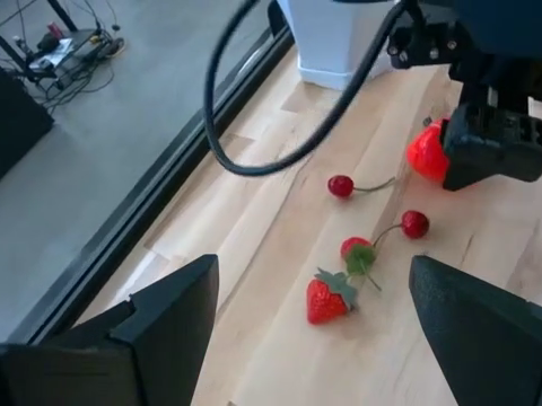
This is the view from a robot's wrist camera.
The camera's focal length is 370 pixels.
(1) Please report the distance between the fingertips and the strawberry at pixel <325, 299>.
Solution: 172 mm
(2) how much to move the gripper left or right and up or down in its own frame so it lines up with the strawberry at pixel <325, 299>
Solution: right: 22 mm; down: 103 mm
